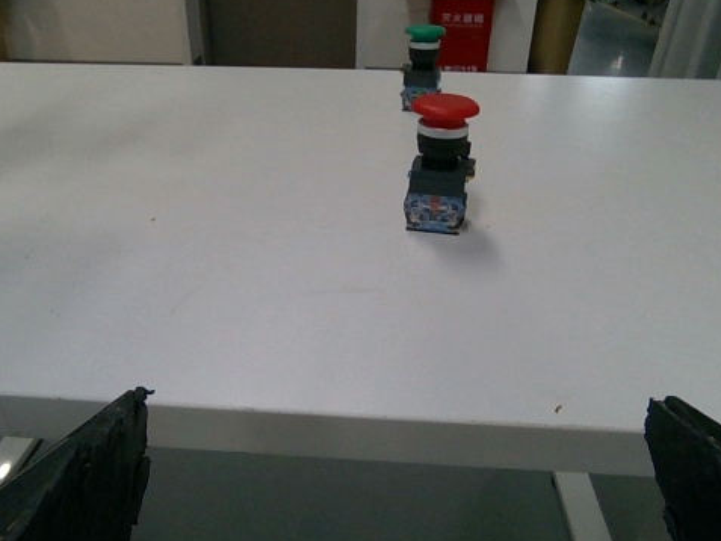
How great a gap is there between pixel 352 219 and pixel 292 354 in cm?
13.9

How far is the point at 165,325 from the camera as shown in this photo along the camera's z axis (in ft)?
0.946

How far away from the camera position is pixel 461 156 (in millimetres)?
353

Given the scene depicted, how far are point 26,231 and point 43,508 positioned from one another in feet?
1.144

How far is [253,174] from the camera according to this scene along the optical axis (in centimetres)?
45.4

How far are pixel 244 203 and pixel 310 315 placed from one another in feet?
0.467

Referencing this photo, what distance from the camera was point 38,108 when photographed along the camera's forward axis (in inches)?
23.39

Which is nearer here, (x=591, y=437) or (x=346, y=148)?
(x=591, y=437)

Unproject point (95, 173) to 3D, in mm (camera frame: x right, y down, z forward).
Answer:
(-202, -74, 451)

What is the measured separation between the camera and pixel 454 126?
1.120 feet

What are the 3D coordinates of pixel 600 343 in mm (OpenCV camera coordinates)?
(113, 35, 286)

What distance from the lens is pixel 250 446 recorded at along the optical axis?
0.822ft

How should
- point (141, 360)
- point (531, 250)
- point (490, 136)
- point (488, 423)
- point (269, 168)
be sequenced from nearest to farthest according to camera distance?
point (488, 423) < point (141, 360) < point (531, 250) < point (269, 168) < point (490, 136)

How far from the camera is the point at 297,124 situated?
0.561 metres

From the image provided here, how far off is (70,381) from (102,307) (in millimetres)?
56

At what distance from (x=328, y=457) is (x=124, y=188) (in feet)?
0.896

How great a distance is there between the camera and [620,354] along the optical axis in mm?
280

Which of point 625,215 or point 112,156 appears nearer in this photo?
point 625,215

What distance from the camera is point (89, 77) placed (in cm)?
69.9

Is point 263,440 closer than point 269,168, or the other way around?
point 263,440

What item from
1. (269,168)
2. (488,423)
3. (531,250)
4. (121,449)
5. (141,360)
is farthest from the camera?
(269,168)

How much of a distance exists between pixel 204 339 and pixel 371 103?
0.409 metres

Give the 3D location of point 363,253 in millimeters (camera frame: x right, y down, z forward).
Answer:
(1, -10, 353)
